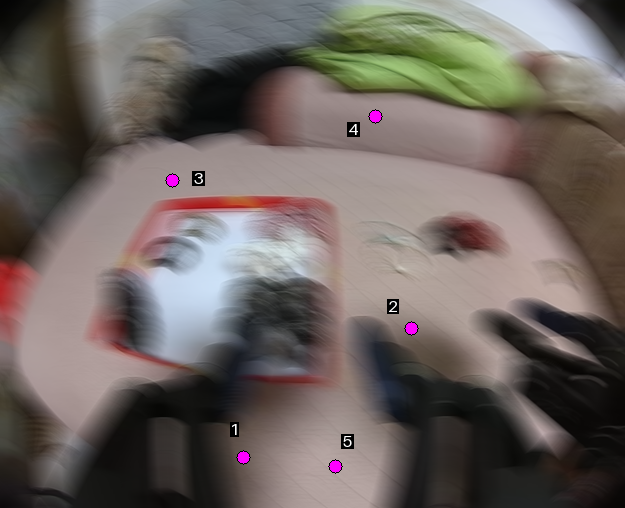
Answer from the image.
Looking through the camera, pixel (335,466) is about 15.6 cm away.
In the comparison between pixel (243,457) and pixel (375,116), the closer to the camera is pixel (243,457).
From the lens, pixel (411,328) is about 25.8 cm away.
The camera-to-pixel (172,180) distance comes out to 46.5 cm.
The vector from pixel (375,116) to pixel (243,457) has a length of 69.7 cm.
